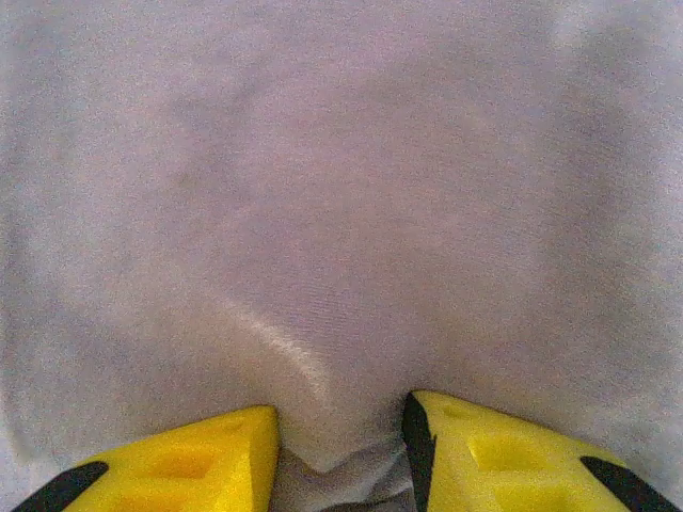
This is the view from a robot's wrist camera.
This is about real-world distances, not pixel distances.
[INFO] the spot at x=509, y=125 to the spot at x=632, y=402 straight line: 6.9 centimeters.
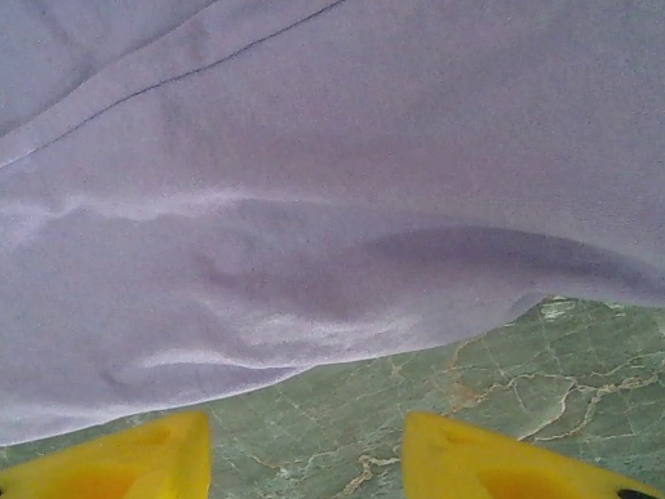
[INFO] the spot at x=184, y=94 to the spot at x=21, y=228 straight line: 8.4 centimeters.
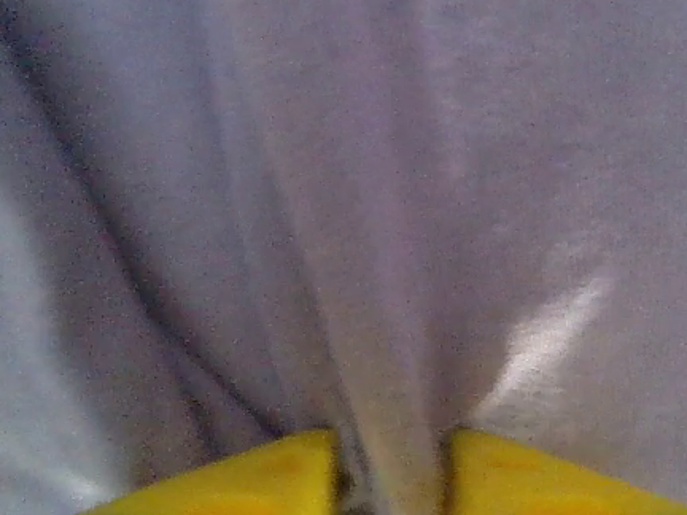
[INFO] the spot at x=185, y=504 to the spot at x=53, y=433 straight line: 3.1 centimeters.
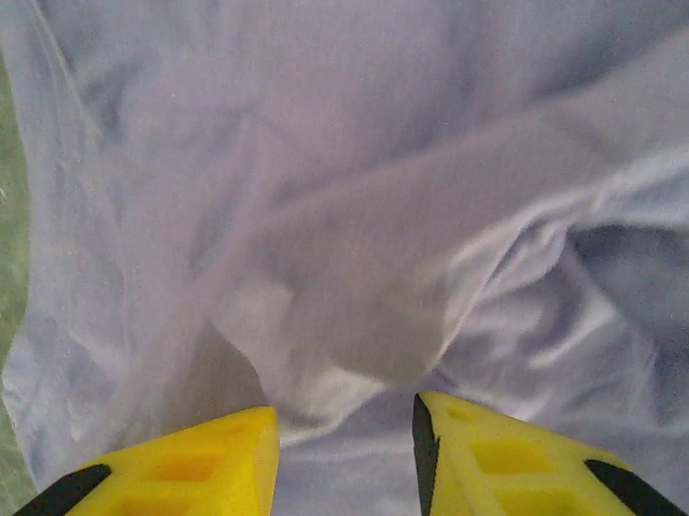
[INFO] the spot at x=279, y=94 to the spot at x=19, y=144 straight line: 11.6 centimeters.
